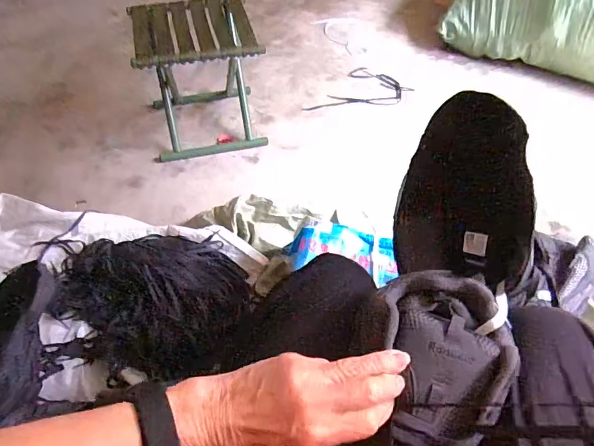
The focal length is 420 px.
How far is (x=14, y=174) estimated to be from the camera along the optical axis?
1075 millimetres

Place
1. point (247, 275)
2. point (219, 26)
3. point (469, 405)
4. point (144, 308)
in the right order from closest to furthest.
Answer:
point (469, 405), point (144, 308), point (247, 275), point (219, 26)

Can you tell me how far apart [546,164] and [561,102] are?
36.7cm

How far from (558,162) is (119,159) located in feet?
3.990

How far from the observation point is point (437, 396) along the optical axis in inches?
13.22

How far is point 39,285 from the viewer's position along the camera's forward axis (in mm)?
563

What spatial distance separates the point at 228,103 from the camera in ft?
4.349

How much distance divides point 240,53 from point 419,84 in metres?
0.690

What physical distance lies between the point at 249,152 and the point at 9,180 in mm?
632

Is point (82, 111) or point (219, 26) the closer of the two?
point (219, 26)

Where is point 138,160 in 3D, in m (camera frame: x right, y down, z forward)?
(-0.435, -0.171, 1.141)

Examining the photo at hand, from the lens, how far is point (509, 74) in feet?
4.951

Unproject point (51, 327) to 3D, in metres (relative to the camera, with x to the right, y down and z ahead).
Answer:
(-0.480, 0.204, 0.795)

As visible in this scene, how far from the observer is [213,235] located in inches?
35.43

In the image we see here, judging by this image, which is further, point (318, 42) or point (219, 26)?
point (318, 42)

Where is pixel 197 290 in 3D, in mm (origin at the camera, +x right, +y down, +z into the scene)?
(-193, 131, 803)

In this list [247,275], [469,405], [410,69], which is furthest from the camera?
[410,69]

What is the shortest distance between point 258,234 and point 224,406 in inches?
25.17

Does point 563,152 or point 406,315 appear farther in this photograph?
point 563,152

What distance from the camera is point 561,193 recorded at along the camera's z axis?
1166 millimetres

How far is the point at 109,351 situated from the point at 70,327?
0.378 feet

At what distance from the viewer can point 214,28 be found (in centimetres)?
103.9

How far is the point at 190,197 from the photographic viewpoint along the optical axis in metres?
1.112
